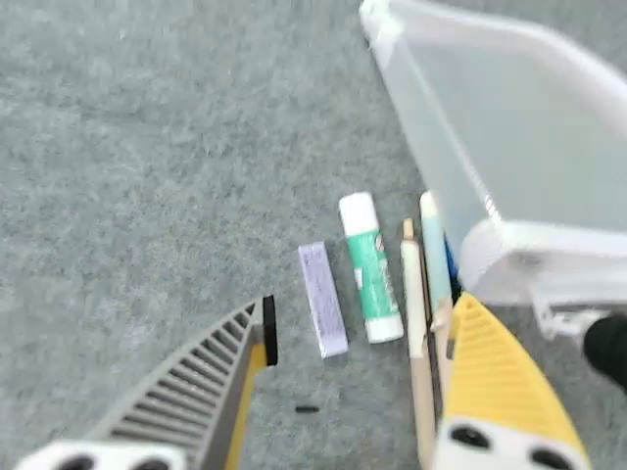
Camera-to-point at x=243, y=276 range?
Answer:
9.9 in
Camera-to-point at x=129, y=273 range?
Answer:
9.6 in
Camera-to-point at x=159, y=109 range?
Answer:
10.3 in
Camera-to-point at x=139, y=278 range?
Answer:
9.6 in
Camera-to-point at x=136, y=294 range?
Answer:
9.6 in
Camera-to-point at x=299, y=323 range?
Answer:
9.8 in
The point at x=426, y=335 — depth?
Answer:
9.9 in
